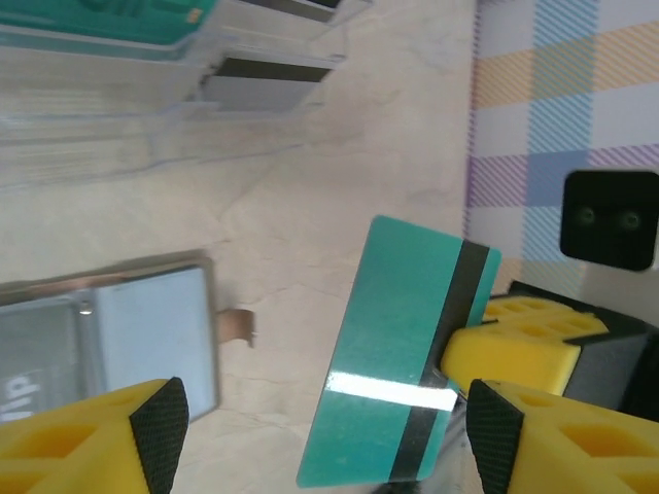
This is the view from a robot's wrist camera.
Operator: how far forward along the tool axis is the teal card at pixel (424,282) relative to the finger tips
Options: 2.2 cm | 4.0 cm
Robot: 4.0 cm
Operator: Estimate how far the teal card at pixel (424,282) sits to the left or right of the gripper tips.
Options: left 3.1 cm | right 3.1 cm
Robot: right 3.1 cm
